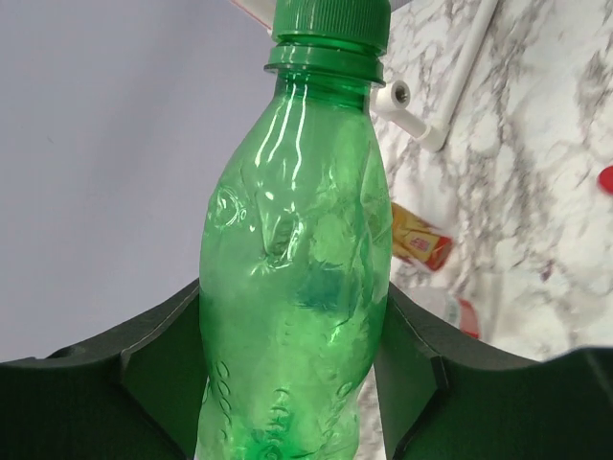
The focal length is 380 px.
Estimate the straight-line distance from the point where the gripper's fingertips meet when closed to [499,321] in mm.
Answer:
379

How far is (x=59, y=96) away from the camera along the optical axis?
0.578 metres

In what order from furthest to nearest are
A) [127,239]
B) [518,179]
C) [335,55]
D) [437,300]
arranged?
[127,239] > [518,179] > [437,300] > [335,55]

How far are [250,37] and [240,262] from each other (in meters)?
0.781

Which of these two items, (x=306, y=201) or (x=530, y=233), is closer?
(x=306, y=201)

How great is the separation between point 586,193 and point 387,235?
0.419 meters

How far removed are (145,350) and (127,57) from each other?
70.3cm

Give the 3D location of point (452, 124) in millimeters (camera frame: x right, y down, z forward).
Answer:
(232, -179, 606)

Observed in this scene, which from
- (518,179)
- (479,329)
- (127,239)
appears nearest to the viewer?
(479,329)

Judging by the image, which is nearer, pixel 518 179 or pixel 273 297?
pixel 273 297

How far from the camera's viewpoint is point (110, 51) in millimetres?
614

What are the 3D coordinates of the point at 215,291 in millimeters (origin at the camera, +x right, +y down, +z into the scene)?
(-26, 16, 102)

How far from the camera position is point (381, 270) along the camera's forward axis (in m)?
0.108

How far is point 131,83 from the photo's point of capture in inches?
25.04

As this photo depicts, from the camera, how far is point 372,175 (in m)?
0.103

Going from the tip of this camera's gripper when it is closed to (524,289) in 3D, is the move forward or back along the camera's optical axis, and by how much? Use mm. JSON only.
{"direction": "forward", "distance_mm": 280}

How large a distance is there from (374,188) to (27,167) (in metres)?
0.642

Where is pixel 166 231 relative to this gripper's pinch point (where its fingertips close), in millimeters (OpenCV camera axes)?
(-254, -25, 531)

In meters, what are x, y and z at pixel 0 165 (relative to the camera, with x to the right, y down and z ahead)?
(-0.452, -0.101, 0.542)

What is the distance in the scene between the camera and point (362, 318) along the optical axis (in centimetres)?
10.3

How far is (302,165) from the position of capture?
9.5cm

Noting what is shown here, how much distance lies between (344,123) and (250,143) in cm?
2.6

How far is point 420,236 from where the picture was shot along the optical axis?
481mm

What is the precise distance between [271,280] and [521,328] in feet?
1.365

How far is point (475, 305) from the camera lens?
468 mm

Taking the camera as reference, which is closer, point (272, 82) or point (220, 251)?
point (220, 251)

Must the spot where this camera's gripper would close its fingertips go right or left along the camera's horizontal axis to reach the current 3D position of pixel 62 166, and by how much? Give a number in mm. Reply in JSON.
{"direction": "left", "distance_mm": 382}
